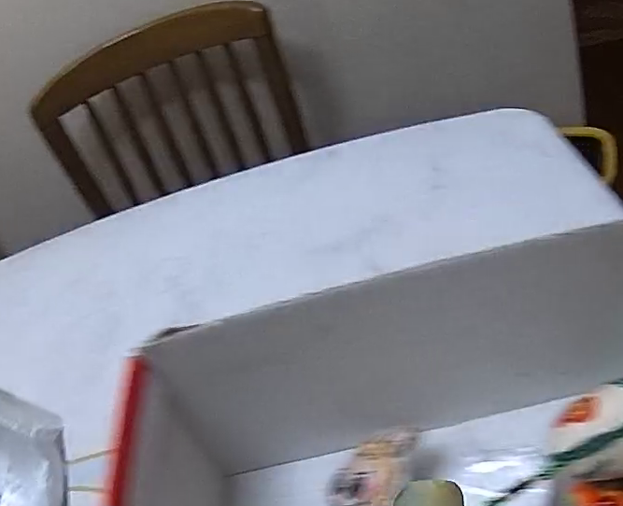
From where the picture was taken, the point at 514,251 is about 29.7 cm away.
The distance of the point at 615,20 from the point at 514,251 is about 247.3 cm.
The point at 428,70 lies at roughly 131.3 cm from the camera.
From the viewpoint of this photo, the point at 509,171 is 52.9 cm away.
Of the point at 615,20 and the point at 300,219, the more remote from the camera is the point at 615,20.
